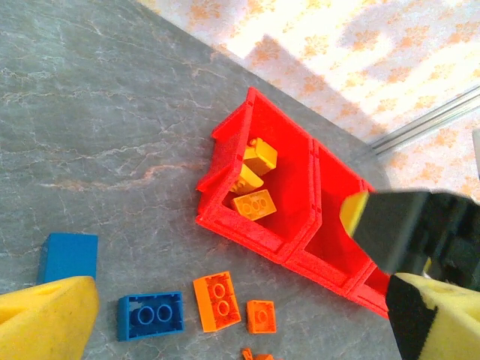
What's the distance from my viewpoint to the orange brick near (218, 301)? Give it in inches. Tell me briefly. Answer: Its depth is about 11.1 inches.
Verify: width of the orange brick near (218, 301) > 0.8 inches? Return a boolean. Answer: true
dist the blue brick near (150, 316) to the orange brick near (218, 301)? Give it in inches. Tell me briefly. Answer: Roughly 2.8 inches.
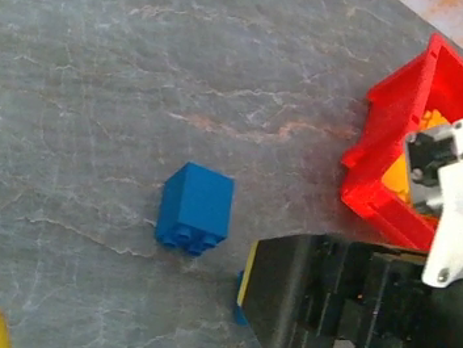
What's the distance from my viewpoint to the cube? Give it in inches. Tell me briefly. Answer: Its depth is about 11.3 inches.
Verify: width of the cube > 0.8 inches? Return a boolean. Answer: true
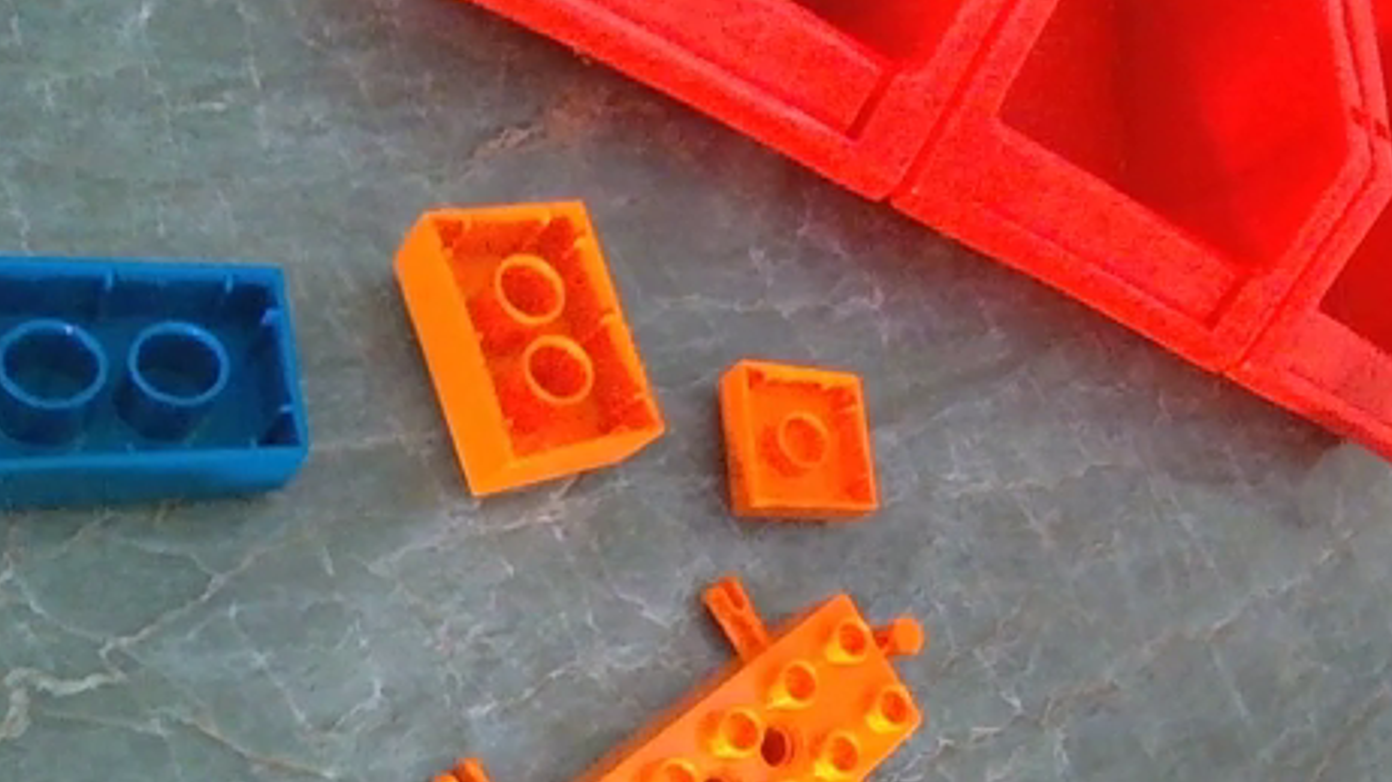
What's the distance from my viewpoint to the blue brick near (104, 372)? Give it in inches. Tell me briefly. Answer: Its depth is about 6.6 inches.
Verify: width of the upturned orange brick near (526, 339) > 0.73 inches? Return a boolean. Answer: true
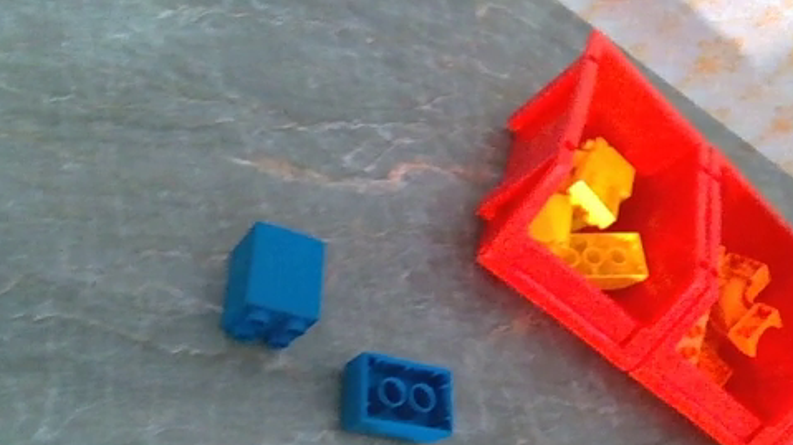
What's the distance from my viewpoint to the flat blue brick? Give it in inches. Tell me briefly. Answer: Its depth is about 11.6 inches.
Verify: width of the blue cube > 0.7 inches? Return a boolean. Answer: true
